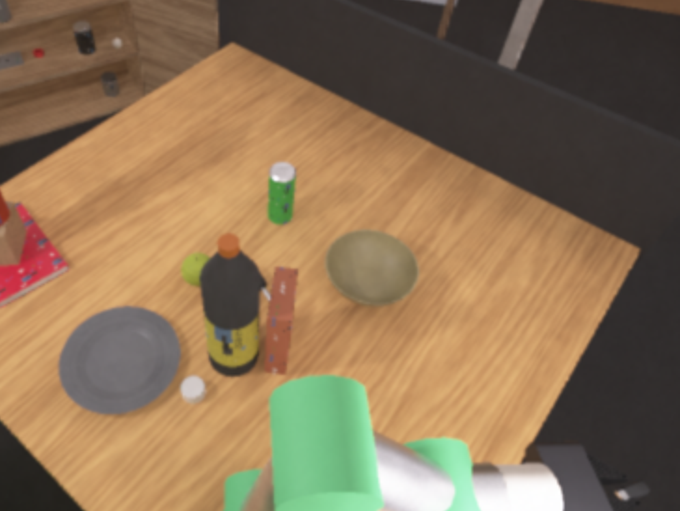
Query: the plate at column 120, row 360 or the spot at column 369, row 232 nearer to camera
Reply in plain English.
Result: The plate at column 120, row 360 is nearer.
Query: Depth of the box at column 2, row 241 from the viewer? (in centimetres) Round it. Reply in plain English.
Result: That's 99 centimeters.
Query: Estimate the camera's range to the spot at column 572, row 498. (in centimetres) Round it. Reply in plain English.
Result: Roughly 73 centimeters.
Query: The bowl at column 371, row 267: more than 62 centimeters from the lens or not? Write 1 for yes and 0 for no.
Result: 1
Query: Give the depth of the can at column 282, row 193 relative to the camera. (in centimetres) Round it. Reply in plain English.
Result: Roughly 113 centimeters.
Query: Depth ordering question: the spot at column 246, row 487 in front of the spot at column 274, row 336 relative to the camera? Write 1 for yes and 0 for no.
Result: 1
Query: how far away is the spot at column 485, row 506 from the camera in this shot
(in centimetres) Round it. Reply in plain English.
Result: Approximately 69 centimeters.
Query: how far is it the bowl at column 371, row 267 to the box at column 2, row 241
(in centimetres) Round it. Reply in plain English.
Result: Roughly 69 centimeters in a straight line.
